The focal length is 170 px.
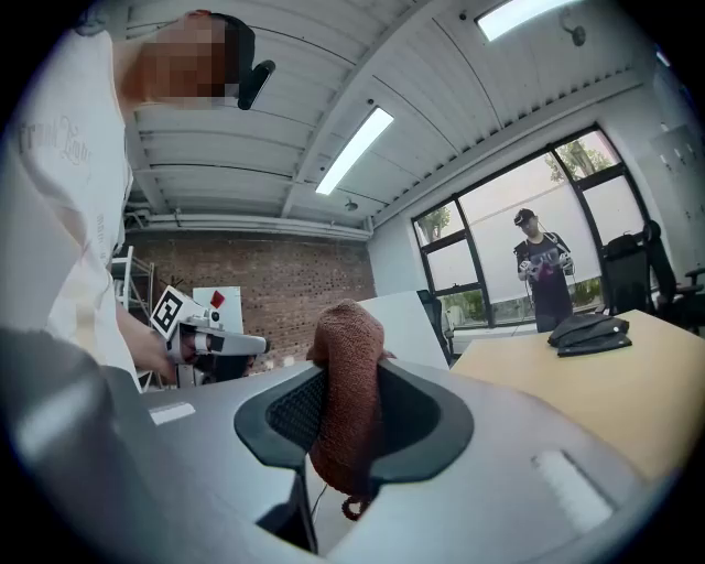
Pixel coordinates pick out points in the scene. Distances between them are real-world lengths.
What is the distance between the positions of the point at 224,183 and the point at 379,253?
9.992 ft

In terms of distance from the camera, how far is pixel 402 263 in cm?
309.1

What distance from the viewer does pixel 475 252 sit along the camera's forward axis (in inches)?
86.38

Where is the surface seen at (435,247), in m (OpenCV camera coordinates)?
(1.439, -0.531, 2.762)

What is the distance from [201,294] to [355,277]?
2625 millimetres

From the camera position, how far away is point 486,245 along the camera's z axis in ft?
6.793

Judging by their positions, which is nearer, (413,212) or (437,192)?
(437,192)

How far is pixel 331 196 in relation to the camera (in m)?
2.606

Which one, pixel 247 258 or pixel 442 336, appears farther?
pixel 247 258

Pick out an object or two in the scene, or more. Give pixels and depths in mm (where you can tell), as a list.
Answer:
- cloth (346, 408)
- shade (490, 251): 2020 mm

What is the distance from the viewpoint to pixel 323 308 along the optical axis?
2863mm

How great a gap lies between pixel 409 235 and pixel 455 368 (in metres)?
2.672

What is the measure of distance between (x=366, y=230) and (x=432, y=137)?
2.182 m

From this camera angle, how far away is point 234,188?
188.8 cm

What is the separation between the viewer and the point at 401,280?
312.7cm

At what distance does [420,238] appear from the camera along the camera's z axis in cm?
301.4

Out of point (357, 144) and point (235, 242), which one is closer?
point (357, 144)

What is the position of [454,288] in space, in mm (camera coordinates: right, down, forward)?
(1657, 182, 2522)
